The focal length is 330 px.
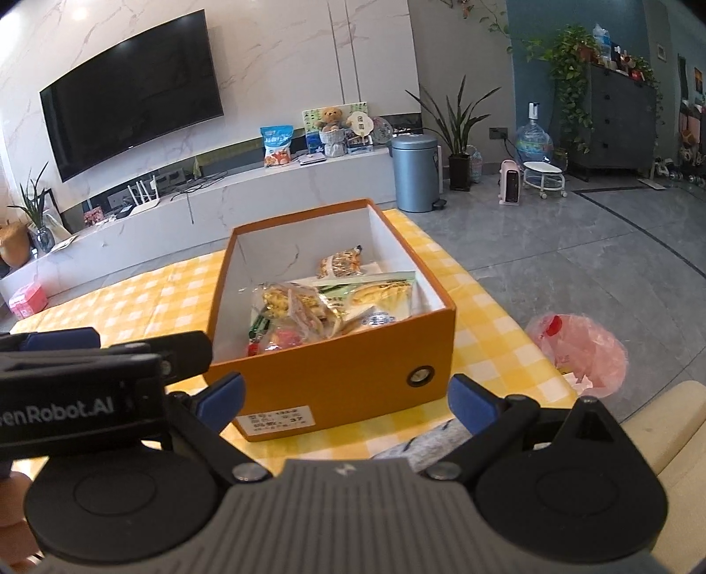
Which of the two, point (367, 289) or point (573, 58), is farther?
point (573, 58)

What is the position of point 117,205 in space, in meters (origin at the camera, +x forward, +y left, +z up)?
(1.724, 1.516, 0.611)

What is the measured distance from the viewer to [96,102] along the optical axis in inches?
49.57

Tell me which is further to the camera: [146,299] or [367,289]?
[146,299]

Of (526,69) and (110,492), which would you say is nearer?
(110,492)

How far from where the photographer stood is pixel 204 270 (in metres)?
0.61

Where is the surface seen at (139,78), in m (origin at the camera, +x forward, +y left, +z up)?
(1.271, 1.178, 1.241)

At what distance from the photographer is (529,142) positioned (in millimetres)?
1796

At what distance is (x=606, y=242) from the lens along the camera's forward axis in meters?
1.21

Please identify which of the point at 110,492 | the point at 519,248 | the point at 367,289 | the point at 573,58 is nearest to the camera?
the point at 110,492

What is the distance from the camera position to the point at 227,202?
1.67 meters

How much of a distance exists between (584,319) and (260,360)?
2.103 feet

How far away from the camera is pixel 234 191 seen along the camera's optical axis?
1652mm

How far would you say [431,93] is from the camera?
1.76m

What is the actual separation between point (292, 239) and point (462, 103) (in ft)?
6.48

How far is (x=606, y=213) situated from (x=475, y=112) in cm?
107.9

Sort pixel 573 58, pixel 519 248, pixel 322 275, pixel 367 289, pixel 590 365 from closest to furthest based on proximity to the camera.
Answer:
1. pixel 367 289
2. pixel 322 275
3. pixel 590 365
4. pixel 519 248
5. pixel 573 58

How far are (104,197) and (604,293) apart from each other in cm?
275.0

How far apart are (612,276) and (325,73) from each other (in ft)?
5.90

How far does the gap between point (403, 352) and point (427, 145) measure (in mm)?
1517

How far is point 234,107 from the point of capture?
1.61 meters

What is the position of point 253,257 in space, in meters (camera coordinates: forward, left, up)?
(0.498, 0.147, 0.064)

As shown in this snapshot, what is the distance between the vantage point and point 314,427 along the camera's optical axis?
294 mm
